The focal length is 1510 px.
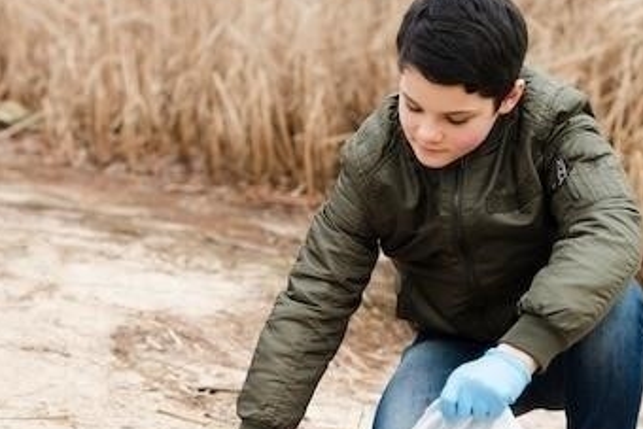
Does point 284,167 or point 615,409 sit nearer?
point 615,409

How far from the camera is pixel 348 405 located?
3.45 metres

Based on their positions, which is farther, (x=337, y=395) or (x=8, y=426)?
(x=337, y=395)

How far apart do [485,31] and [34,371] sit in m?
1.55

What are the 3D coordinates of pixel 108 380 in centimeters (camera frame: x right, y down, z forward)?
(-46, 36, 324)

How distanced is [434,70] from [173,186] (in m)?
4.37

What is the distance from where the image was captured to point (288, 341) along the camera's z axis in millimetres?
2295

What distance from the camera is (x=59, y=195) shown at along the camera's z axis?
6.03 metres

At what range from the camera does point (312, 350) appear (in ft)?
7.57

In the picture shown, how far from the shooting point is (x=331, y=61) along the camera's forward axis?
6004mm

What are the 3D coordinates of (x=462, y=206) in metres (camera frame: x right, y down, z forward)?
(0.21, -0.01, 2.26)

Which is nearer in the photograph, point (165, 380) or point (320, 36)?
point (165, 380)

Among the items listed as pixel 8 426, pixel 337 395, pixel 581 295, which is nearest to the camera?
pixel 581 295

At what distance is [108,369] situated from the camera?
10.9 feet

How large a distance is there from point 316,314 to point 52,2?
17.6 feet

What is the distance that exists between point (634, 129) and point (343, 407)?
2.30 m

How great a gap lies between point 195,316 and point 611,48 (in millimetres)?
2295

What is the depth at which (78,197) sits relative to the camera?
6.03 meters

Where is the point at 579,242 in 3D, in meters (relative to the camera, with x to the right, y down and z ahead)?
(0.36, 0.04, 2.15)

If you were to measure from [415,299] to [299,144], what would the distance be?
3.69 m

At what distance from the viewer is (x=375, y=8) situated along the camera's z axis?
6.18m

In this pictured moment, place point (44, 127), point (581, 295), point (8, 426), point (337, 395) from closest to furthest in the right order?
point (581, 295) → point (8, 426) → point (337, 395) → point (44, 127)

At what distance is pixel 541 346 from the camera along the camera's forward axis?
2082 mm
